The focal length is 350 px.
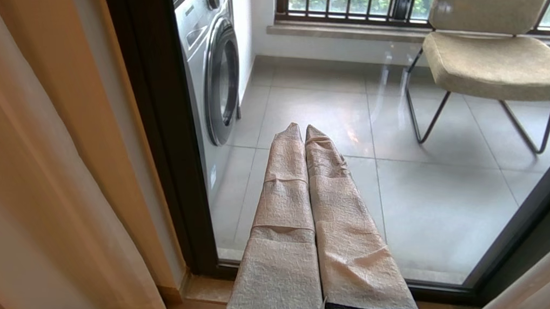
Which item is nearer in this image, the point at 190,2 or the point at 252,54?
the point at 190,2

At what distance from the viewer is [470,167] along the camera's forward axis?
5.494 ft

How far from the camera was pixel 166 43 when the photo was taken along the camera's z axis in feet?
2.209

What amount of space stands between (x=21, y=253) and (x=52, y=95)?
0.376 m

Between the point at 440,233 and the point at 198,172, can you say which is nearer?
the point at 198,172

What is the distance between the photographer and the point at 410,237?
55.55 inches

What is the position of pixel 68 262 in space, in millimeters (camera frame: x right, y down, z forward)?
(-533, 281, 883)

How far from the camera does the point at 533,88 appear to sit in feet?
4.902

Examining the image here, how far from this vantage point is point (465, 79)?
1515 mm

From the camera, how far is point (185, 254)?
3.858 feet

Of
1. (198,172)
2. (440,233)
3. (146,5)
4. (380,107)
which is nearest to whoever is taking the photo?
(146,5)

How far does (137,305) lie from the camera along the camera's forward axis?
43.44 inches

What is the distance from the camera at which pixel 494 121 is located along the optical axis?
6.255 feet

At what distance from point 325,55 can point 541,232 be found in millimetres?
1609

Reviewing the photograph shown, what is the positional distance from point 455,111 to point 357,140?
0.626 metres

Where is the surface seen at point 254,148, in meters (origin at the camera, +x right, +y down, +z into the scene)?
(-0.102, -0.025, 1.777)

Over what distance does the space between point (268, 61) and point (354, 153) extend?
0.908m
